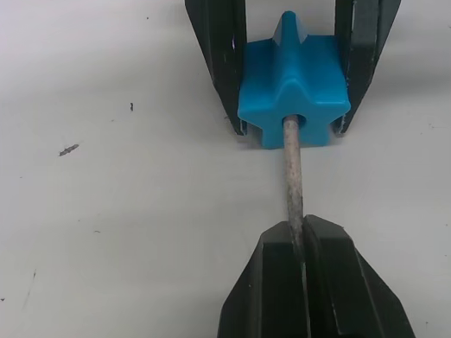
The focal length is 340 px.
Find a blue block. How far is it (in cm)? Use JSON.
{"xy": [294, 76], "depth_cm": 9.0}
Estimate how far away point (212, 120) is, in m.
0.121
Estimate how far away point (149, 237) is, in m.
0.103
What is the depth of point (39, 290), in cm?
9.9
